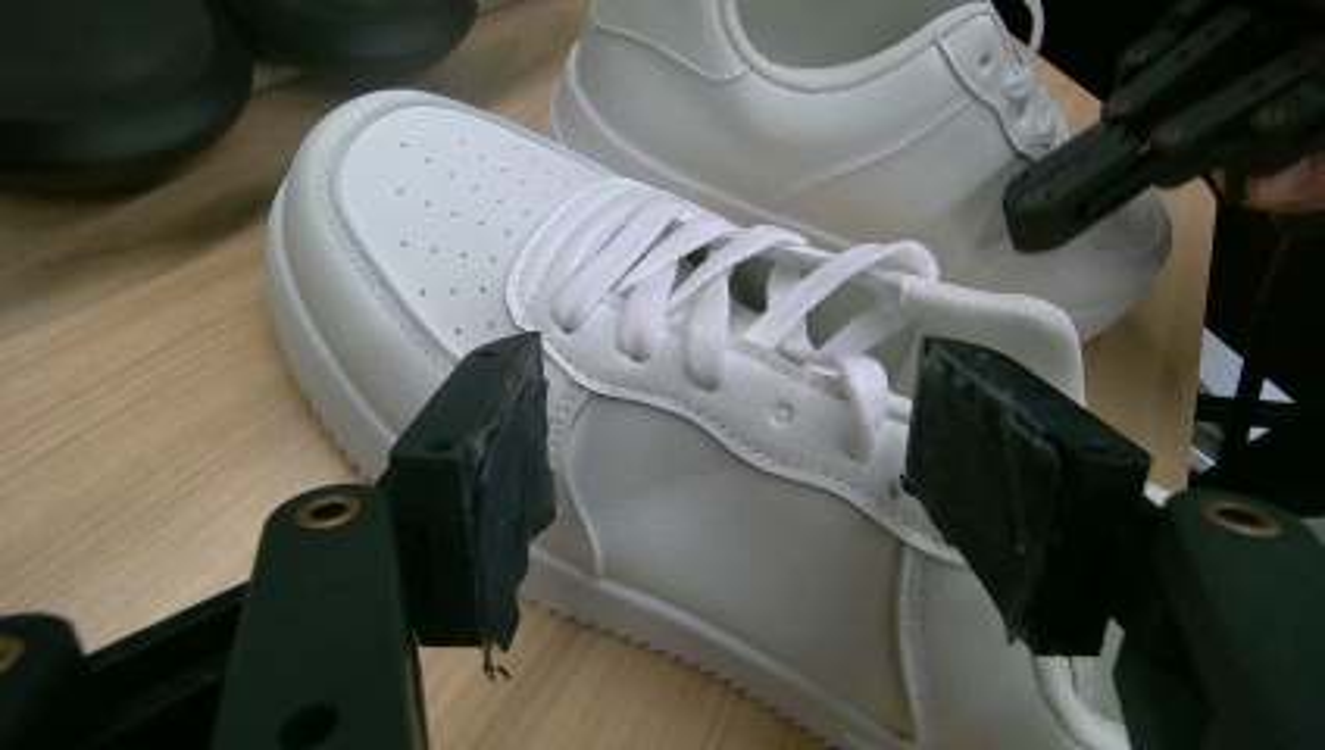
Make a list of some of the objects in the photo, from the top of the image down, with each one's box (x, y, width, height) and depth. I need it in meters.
white sneaker: [550, 0, 619, 338]; 0.211 m
black rounded object: [0, 0, 253, 191]; 0.166 m
white sneaker: [269, 91, 853, 659]; 0.137 m

